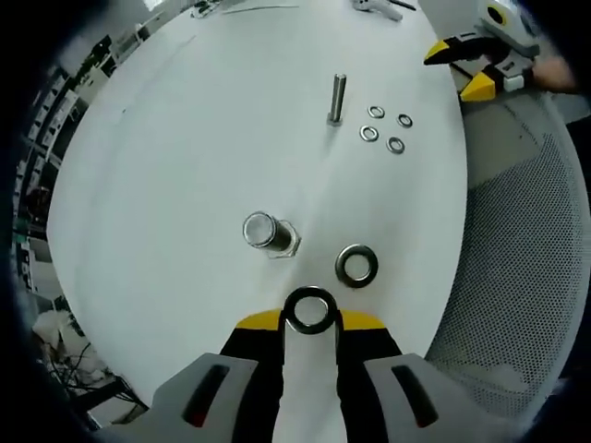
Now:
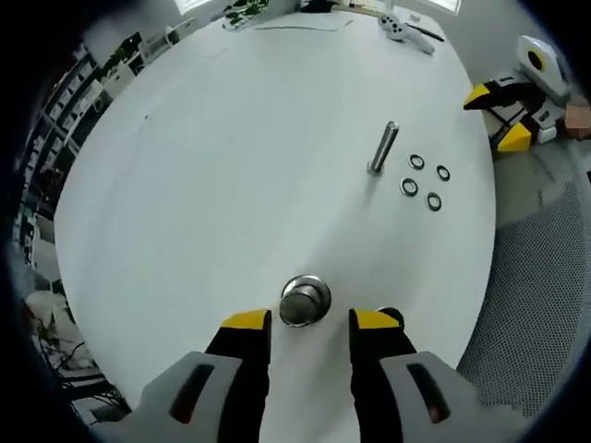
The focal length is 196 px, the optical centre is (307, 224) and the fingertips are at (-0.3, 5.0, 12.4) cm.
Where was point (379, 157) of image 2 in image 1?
[336, 107]
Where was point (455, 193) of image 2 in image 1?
[419, 138]
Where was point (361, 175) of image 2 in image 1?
[322, 128]
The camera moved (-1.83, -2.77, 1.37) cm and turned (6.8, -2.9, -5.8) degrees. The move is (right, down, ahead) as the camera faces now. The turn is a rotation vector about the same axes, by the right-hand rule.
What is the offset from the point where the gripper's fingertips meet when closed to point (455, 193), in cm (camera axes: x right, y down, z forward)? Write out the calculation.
Same point in image 1: (419, 138)
Lens distortion: too large to triangulate
Depth ≈ 16.5 cm
Right of the camera ≈ 16.0 cm
Down from the camera ≈ -3.3 cm
Offset = (right, down, depth) - fingertips = (16.0, -3.3, 16.5) - (-0.3, 5.0, 12.4) = (16.3, -8.3, 4.1) cm
Between the fingers? no
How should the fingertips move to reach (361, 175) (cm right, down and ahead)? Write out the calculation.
Same point in image 1: (322, 128)
Lens distortion: small
With the camera's turn undone = (322, 128) rotated by (-6.8, 2.9, 5.8) degrees = (339, 157)
Shift in x = 339 - 361 = -22 px
Pixels from centre = 339 - 307 = 32 px
Depth = (focal length * move right - pixels from centre * move ahead) / shift = (196 * (-1.83) - 32 * 1.37) / (-22) = (-358.68 - 43.84) / (-22) = -402.52 / (-22) = 18.3 cm
Right of the camera ≈ 5.3 cm
Down from the camera ≈ -4.8 cm
Offset = (right, down, depth) - fingertips = (5.3, -4.8, 18.3) - (-0.3, 5.0, 12.4) = (5.6, -9.8, 5.9) cm
Between the fingers? no
